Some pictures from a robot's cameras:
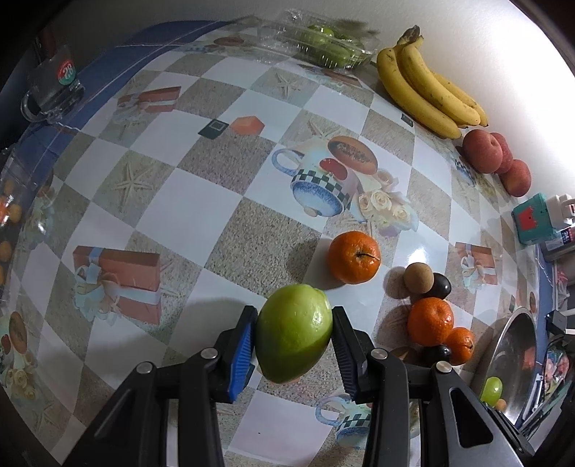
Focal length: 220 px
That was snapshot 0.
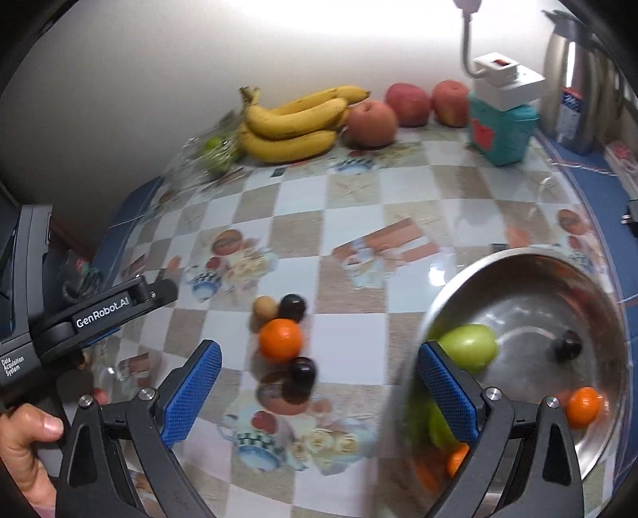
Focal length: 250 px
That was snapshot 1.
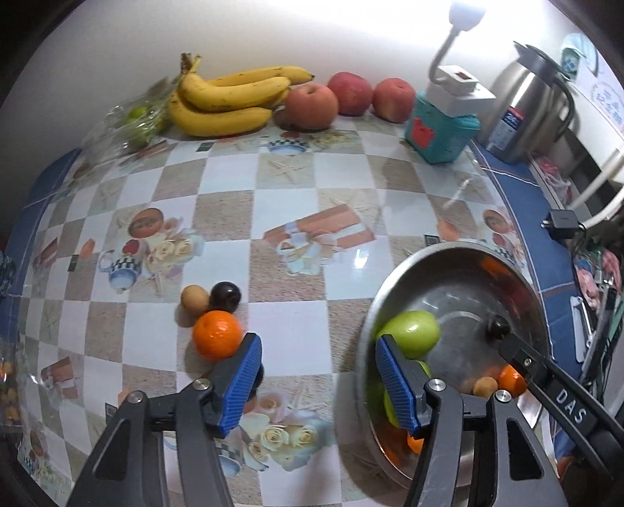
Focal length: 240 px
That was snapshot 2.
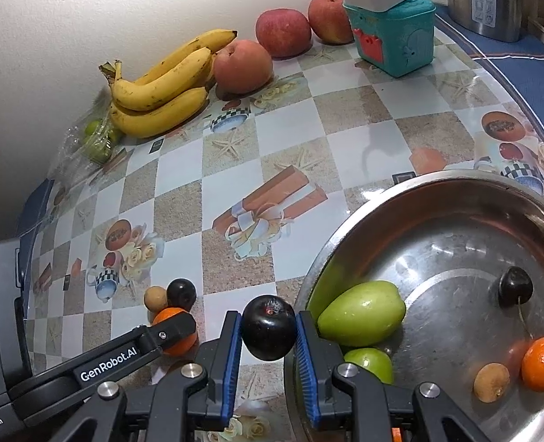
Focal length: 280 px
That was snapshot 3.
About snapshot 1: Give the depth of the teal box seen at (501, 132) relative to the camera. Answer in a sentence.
I'd say 0.189 meters.

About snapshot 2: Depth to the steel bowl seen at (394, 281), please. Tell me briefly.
About 0.178 meters.

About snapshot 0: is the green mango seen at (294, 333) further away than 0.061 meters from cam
Yep

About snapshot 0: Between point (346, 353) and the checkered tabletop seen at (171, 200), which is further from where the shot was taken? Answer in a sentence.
That's the checkered tabletop seen at (171, 200).

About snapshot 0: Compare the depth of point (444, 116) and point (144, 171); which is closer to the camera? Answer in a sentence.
Point (144, 171) is closer to the camera.

